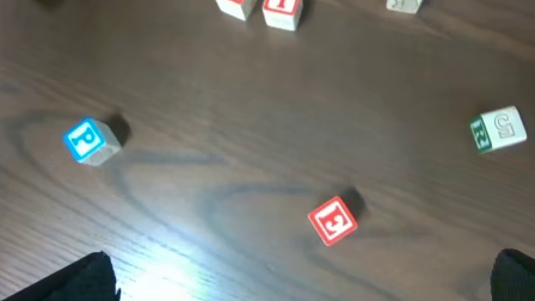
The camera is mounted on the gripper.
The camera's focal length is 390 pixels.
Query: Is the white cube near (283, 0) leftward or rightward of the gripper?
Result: Left, that's it.
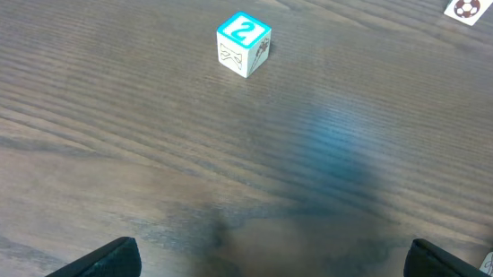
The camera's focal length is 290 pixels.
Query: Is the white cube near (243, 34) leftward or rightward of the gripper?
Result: Left, that's it.
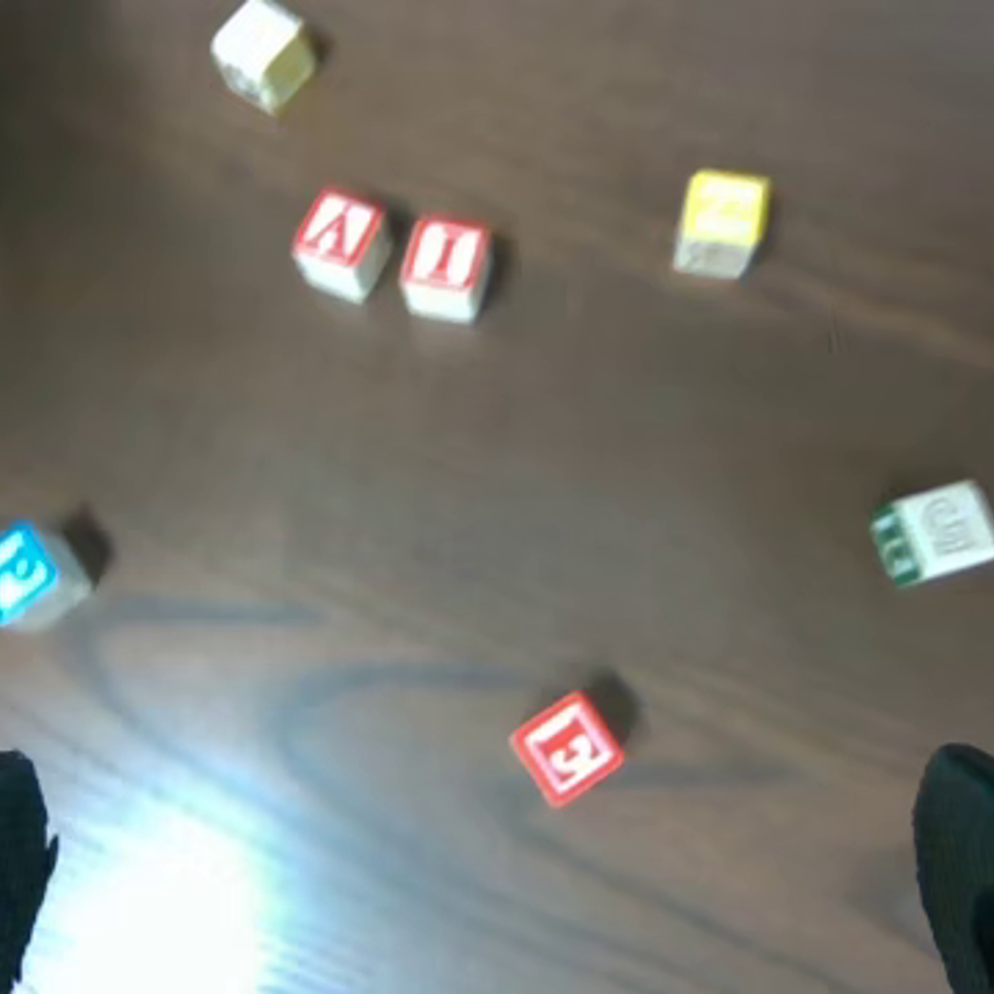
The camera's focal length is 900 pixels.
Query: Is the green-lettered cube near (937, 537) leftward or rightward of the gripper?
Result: Right, that's it.
